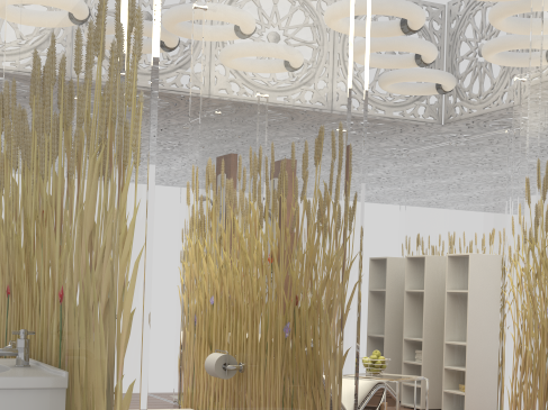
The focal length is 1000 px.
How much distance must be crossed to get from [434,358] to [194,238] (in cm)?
470

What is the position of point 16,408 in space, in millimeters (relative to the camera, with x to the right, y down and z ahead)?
(-595, 470, 2283)

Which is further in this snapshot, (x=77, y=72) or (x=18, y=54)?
(x=18, y=54)

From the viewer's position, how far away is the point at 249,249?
4580 mm

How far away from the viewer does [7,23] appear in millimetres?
3369

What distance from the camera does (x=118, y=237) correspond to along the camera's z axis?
204 cm

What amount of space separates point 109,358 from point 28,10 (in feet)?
4.59

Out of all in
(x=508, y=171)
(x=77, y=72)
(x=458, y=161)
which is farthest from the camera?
(x=458, y=161)

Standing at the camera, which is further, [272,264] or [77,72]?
[272,264]

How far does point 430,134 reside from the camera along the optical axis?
10520mm

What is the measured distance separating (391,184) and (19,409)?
1309 cm

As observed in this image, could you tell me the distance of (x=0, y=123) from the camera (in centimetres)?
339

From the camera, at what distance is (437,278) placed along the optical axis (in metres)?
9.42

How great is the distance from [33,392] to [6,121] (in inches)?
49.4

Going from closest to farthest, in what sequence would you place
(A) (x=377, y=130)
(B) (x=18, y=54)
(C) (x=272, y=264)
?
(B) (x=18, y=54) < (C) (x=272, y=264) < (A) (x=377, y=130)

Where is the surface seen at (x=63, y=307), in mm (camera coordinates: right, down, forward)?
(-506, 247, 2396)

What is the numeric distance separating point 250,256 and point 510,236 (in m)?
2.85

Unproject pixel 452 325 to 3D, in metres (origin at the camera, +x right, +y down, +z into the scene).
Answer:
(1.63, 1.10, 9.04)

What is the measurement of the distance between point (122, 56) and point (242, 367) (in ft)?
8.78

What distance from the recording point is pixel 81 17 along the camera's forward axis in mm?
2388

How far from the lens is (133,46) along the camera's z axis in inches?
83.0

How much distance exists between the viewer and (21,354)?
101 inches

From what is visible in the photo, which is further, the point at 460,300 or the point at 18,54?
the point at 460,300
